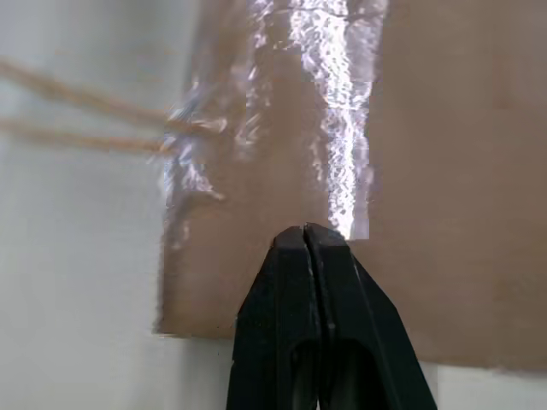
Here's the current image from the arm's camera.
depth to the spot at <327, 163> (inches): 4.4
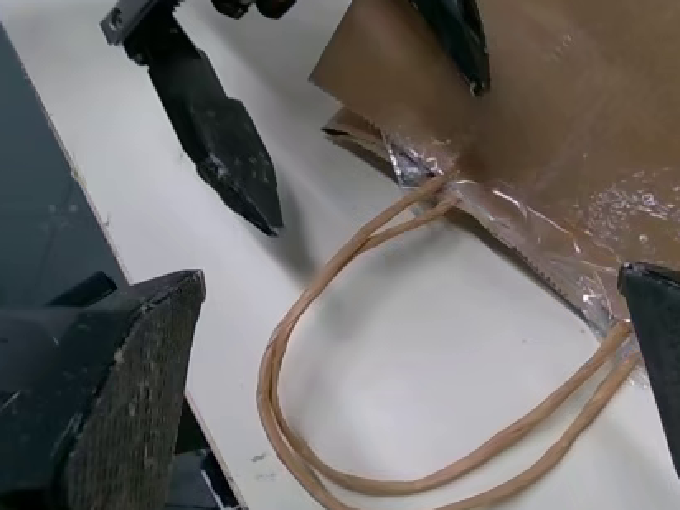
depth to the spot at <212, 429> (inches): 8.1
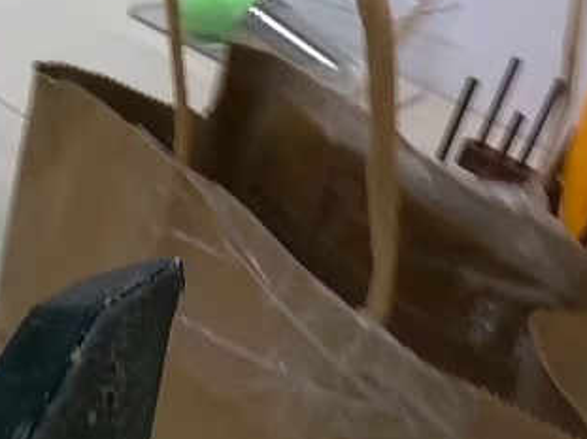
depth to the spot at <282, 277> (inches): 7.5
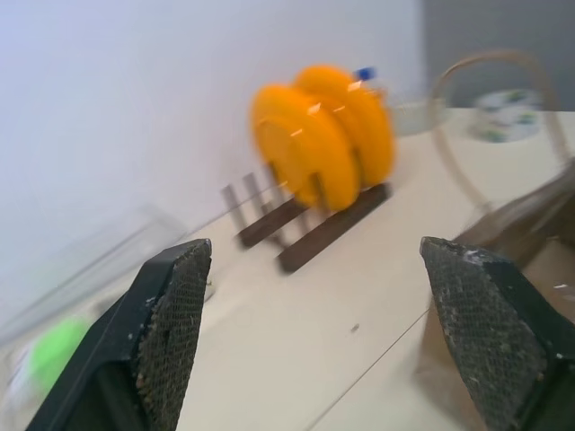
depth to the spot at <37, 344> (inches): 14.5
